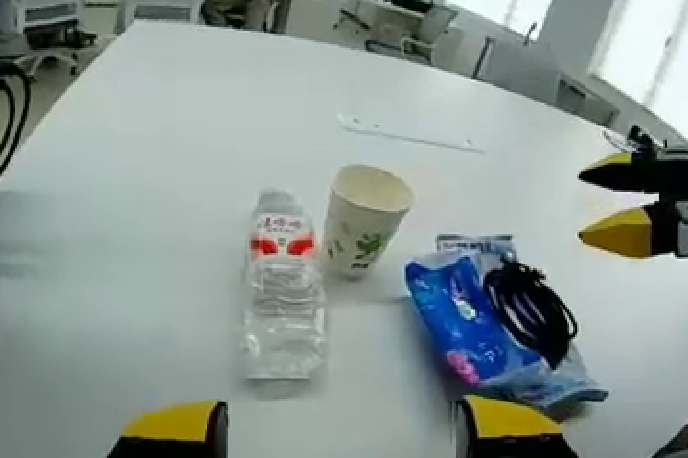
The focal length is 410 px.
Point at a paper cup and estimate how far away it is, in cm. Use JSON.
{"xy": [365, 217], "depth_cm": 30.7}
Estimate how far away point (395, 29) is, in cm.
347.5
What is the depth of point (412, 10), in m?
3.356
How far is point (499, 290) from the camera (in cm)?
35.7
